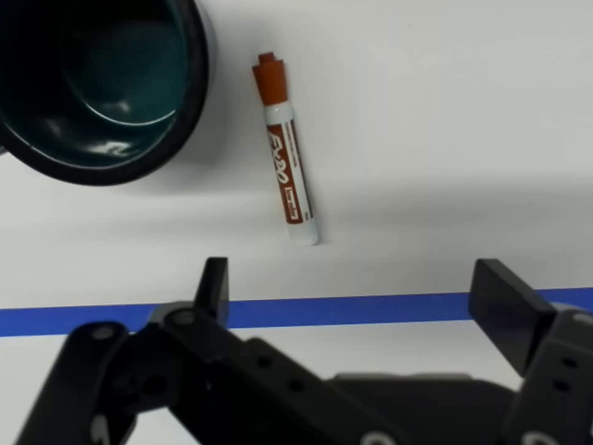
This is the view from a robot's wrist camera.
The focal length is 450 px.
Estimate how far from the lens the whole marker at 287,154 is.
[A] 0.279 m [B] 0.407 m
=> [A] 0.279 m
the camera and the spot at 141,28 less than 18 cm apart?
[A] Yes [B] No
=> [B] No
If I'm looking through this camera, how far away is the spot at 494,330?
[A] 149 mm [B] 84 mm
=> [A] 149 mm
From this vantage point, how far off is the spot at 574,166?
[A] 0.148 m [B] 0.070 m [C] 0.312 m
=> [C] 0.312 m
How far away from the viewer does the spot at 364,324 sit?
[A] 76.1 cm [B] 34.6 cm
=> [B] 34.6 cm
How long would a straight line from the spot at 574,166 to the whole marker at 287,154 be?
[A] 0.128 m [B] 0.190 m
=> [B] 0.190 m
